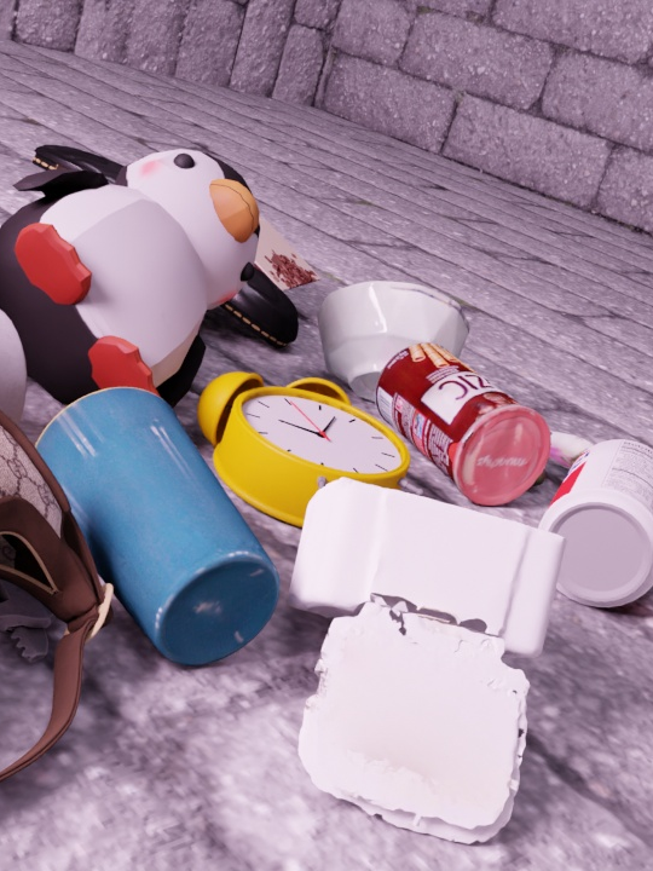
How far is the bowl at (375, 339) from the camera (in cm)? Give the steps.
Edges: (319, 329), (468, 329)
Actual size parallel to the image plane ≈ 11.4 cm
Size in pixels = 468 − 319 = 149 px
Focal length ≈ 1110 px
Depth = focal length × actual size / size in pixels = 1110 × 11.4 / 149 = 84.9 cm
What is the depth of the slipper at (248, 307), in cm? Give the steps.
Edges: (52, 143), (295, 341)
Actual size parallel to the image plane ≈ 26.2 cm
Size in pixels = √((295 − 52)² + (341 − 143)²) = 313 px
Depth = focal length × actual size / size in pixels = 1110 × 26.2 / 313 = 92.9 cm
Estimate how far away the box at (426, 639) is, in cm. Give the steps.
Edges: (450, 503), (390, 824)
Actual size parallel to the image plane ≈ 13.6 cm
Size in pixels = √((450 − 390)² + (824 − 503)²) = 327 px
Depth = focal length × actual size / size in pixels = 1110 × 13.6 / 327 = 46.2 cm
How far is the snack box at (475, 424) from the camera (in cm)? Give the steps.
Edges: (393, 355), (532, 486)
Actual size parallel to the image plane ≈ 13.1 cm
Size in pixels = √((532 − 393)² + (486 − 355)²) = 191 px
Depth = focal length × actual size / size in pixels = 1110 × 13.1 / 191 = 76.1 cm
